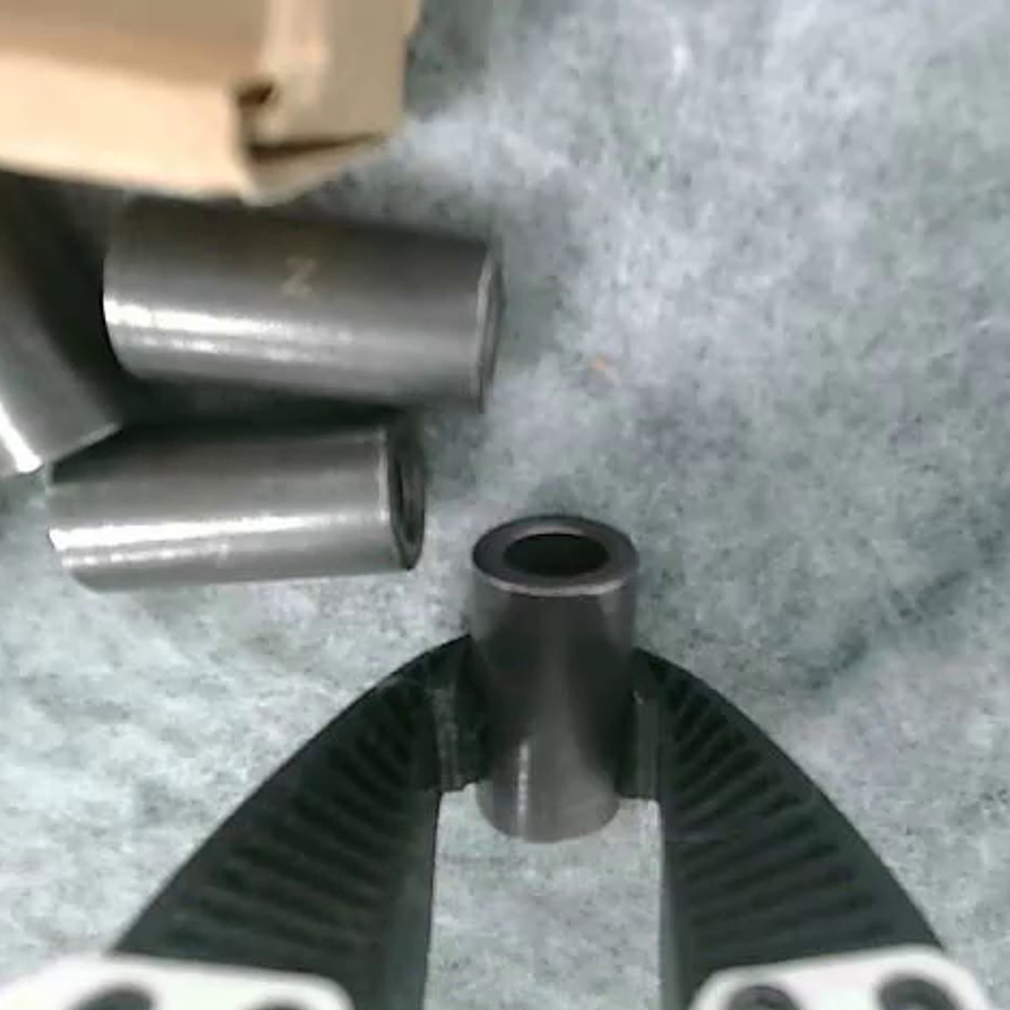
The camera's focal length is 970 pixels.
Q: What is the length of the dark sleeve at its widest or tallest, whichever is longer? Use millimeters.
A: 38
